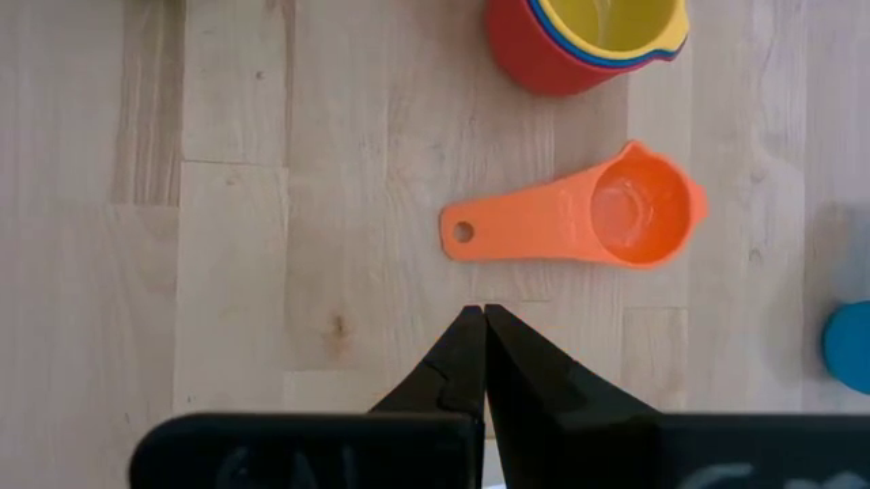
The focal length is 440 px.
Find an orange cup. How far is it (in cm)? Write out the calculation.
Pixel: (617, 215)
Edge pixels: (454, 204), (706, 204)
Size in pixels = 706 - 454 = 252 px
True size ≈ 13.1 cm
Distance from the camera = focal length * true size / size in pixels = 440 * 13.1 / 252 = 22.9 cm
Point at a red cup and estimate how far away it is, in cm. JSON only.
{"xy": [538, 65], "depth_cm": 19.9}
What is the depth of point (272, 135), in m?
0.207
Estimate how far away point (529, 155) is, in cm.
23.9
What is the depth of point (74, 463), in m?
0.187
